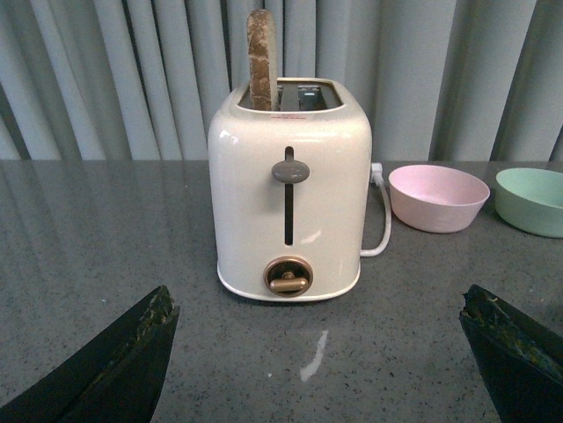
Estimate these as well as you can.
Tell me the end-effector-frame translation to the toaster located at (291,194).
Left 0.1 inches, down 1.4 inches, forward 5.3 inches
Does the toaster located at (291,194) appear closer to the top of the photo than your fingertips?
Yep
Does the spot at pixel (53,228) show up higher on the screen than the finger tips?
Yep
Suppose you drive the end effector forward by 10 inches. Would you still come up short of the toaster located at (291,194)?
Nope
